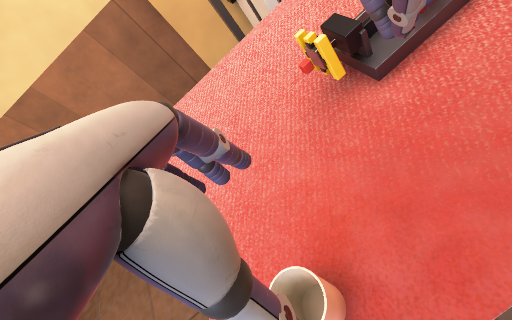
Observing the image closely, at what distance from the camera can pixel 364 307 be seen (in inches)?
11.45

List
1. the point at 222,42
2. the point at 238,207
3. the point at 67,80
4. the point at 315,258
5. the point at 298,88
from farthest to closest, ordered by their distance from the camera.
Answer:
1. the point at 67,80
2. the point at 222,42
3. the point at 298,88
4. the point at 238,207
5. the point at 315,258

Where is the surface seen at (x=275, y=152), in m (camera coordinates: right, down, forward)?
(0.033, -0.013, 0.458)

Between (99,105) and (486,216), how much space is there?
2.103m

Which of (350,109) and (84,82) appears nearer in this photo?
(350,109)

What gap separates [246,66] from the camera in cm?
62.6

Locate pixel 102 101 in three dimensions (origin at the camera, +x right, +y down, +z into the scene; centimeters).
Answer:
(-104.6, -39.9, 186.1)

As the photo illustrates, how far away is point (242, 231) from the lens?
0.419 m

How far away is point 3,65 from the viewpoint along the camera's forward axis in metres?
1.522

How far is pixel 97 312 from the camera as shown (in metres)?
1.660

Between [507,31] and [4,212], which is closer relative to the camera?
[4,212]

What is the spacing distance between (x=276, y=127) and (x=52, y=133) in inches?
16.62

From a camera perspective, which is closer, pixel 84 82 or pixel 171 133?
pixel 171 133

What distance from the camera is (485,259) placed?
258 mm

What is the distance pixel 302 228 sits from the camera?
0.370 meters

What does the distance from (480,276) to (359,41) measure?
0.315m

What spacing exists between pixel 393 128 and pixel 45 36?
1.904m

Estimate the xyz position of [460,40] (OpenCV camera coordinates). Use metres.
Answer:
(0.282, -0.165, 0.376)

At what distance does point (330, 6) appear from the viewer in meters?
0.565

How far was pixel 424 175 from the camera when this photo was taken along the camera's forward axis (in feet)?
1.050

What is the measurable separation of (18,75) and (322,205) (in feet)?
6.480

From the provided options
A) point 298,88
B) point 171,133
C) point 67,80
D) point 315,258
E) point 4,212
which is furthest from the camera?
point 67,80

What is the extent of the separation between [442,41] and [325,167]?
245mm
